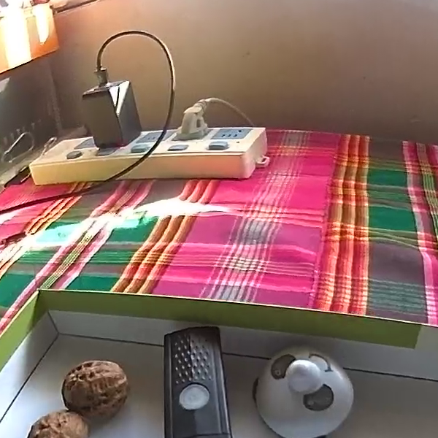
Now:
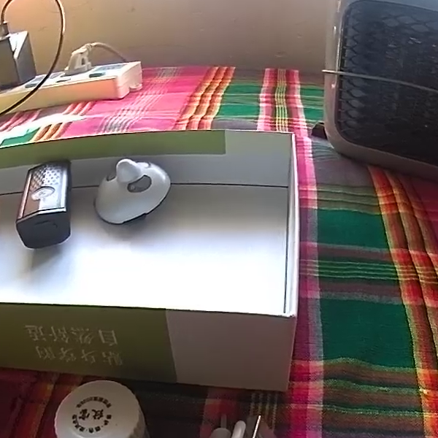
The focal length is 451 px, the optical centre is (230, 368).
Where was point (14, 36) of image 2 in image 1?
[114, 87]
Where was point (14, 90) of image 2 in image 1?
[118, 152]
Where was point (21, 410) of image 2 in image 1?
out of view
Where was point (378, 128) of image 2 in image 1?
out of view
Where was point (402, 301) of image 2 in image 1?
out of view
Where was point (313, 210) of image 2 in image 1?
out of view
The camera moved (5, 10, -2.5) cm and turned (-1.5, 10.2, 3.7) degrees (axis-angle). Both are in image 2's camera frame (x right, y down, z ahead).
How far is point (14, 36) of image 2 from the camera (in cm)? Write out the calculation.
Match in image 1: (114, 87)
Lens distortion: too large to triangulate
Depth ≈ 36.1 cm
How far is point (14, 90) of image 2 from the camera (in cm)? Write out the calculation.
Match in image 1: (118, 152)
Lens distortion: too large to triangulate
Depth ≈ 39.1 cm
